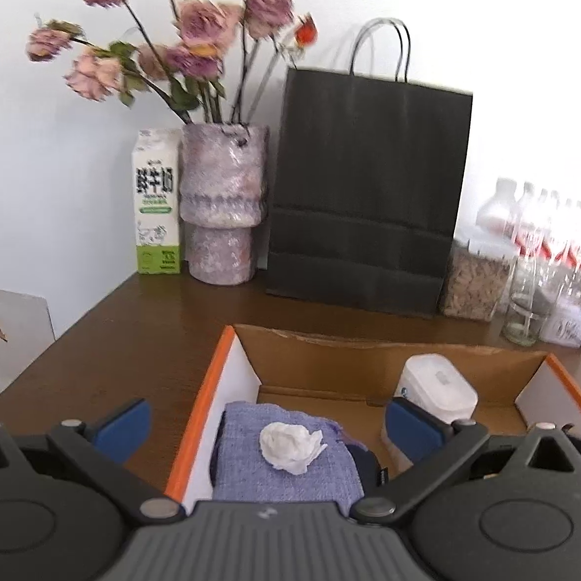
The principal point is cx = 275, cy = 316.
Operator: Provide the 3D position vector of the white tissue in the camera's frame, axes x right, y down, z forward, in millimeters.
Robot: (14, 88, 220)
